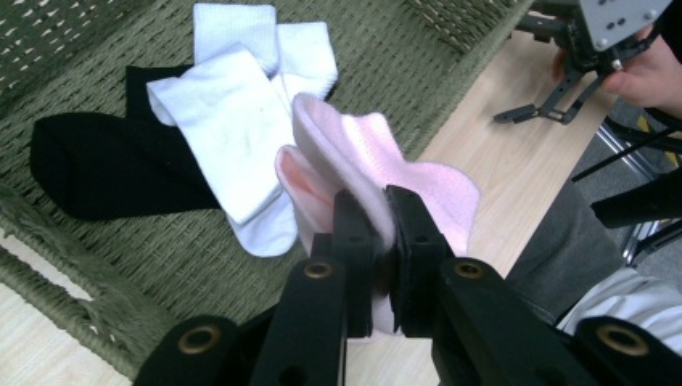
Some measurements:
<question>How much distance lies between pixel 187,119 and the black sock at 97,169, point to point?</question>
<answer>Roughly 2.9 in.</answer>
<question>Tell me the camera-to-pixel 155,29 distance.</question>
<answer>It's roughly 11.6 in from the lens.</answer>
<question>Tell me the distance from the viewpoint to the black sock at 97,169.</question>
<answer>It's about 10.1 in away.</answer>
